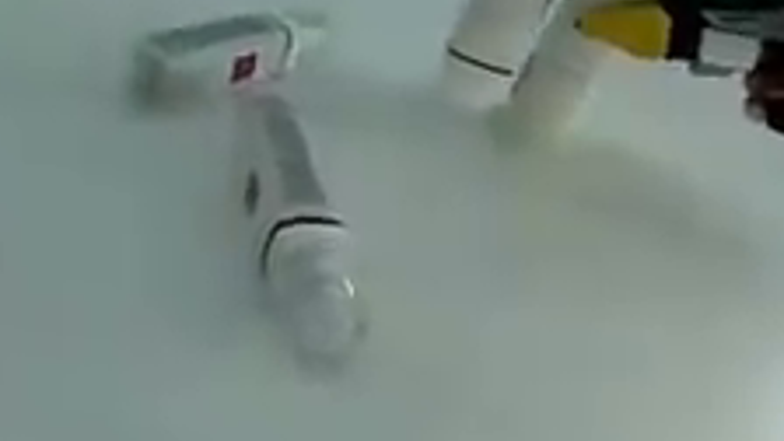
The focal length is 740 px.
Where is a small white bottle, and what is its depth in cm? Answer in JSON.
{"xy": [302, 250], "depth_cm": 25.4}
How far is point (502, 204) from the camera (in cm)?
37.6
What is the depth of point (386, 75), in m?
0.413
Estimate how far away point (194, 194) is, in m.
0.281
